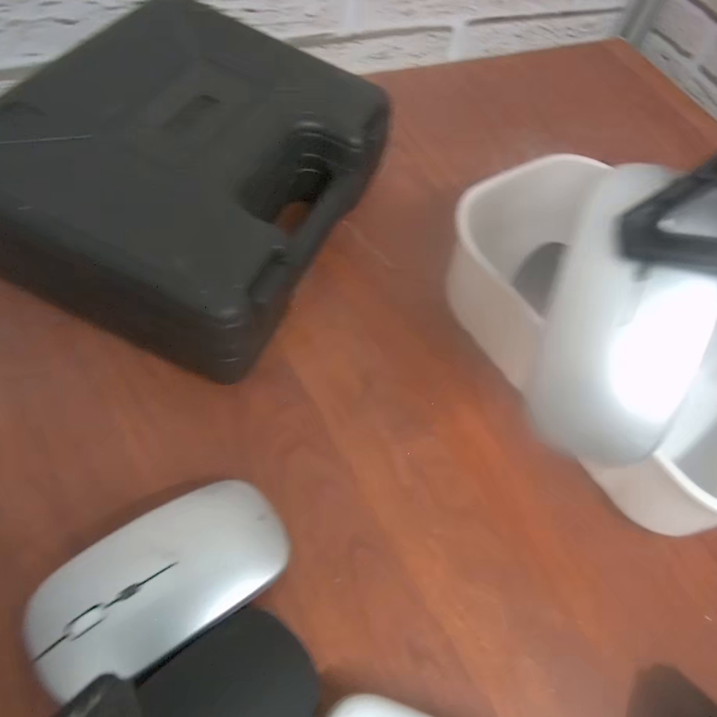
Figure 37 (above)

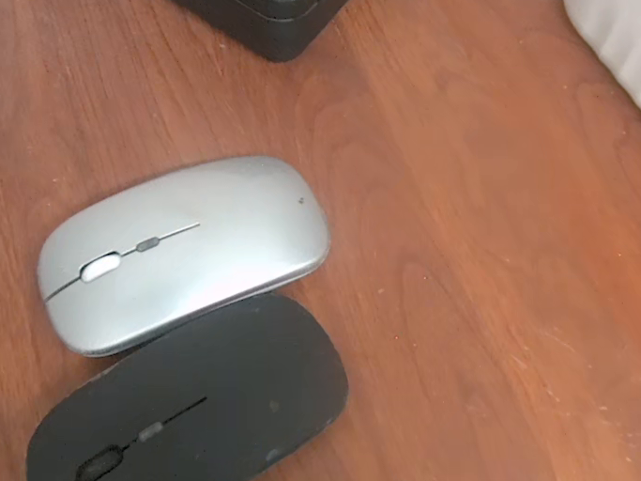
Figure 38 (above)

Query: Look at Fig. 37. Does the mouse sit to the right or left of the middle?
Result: left
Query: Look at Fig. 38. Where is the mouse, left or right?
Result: left
